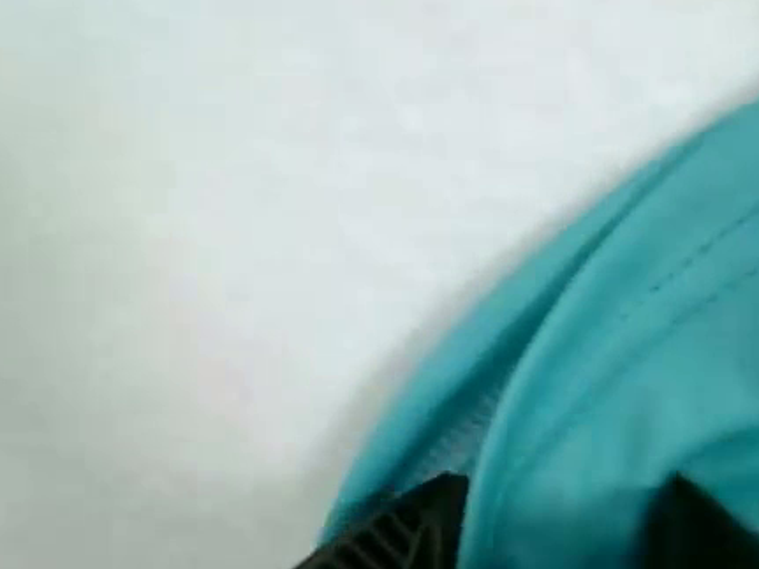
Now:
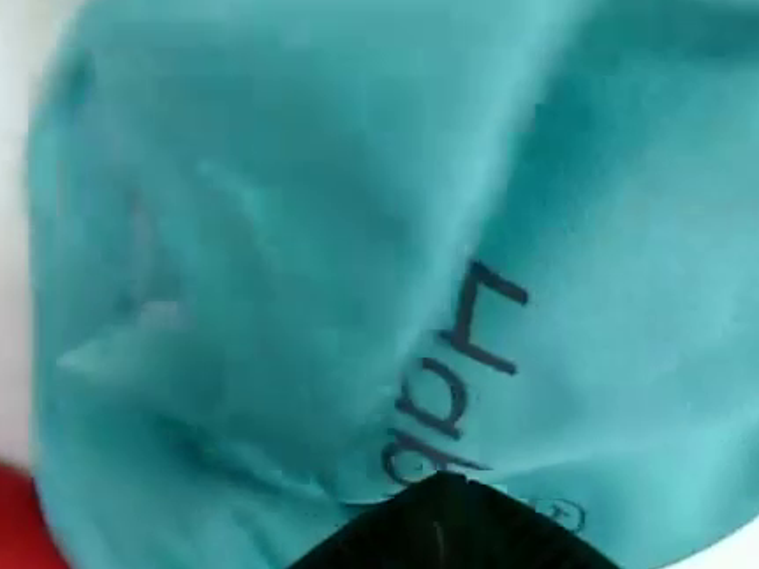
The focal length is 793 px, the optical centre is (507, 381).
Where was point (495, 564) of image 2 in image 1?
on the gripper
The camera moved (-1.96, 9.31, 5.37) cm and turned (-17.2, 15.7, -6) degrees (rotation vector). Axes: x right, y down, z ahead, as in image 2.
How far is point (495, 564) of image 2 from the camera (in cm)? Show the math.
Match in image 1: it moves with the camera, so can't triangulate
Estimated depth ≈ 11.2 cm
